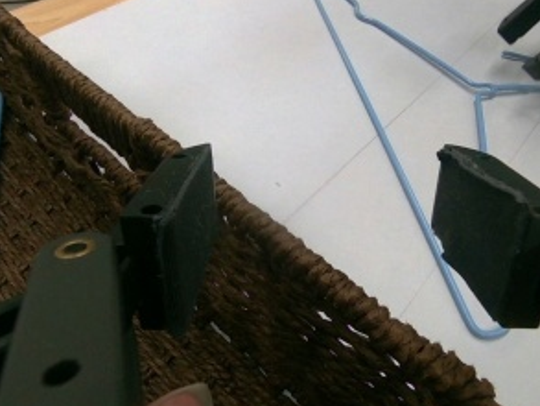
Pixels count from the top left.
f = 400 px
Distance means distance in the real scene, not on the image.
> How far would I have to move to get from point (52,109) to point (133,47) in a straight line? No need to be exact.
approximately 18 centimetres
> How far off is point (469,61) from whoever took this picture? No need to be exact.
approximately 37 centimetres
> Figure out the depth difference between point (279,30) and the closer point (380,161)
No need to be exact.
approximately 10 centimetres
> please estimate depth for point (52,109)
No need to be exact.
approximately 22 centimetres
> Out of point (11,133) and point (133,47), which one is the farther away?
point (133,47)
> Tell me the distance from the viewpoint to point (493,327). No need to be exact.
approximately 22 centimetres
